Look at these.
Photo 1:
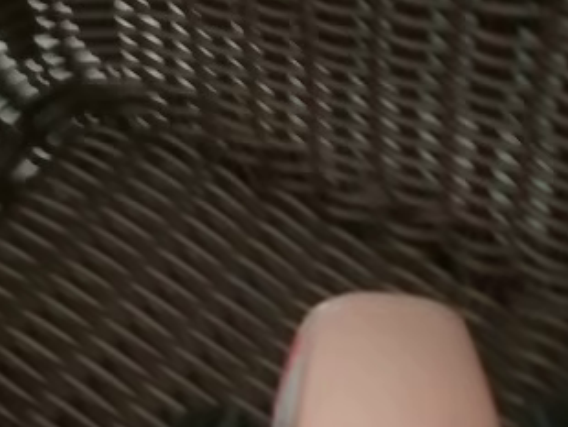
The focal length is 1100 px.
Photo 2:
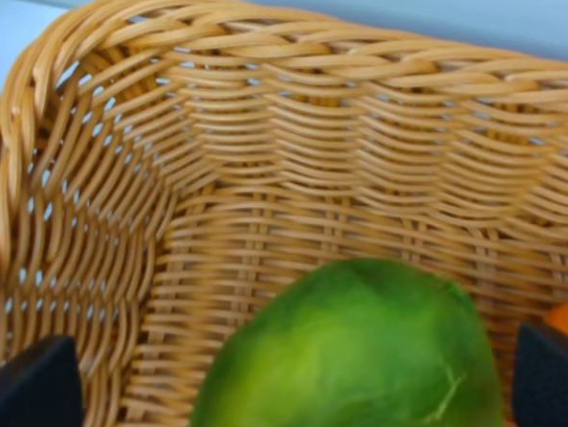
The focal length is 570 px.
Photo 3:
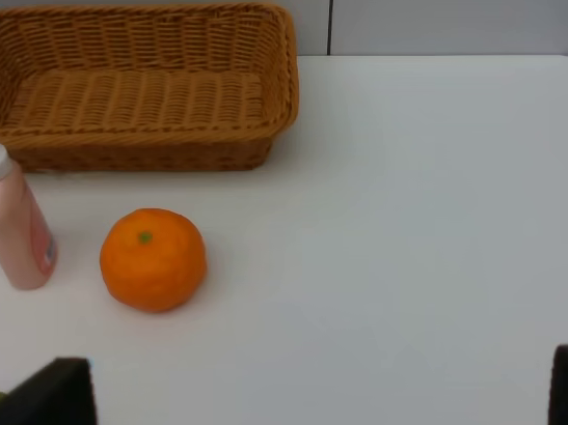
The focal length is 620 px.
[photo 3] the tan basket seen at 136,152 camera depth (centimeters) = 51.3
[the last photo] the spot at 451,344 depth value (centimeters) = 42.5
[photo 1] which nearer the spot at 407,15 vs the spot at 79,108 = spot at 407,15
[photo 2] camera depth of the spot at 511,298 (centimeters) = 18.4
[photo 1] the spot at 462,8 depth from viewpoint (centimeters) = 23.6
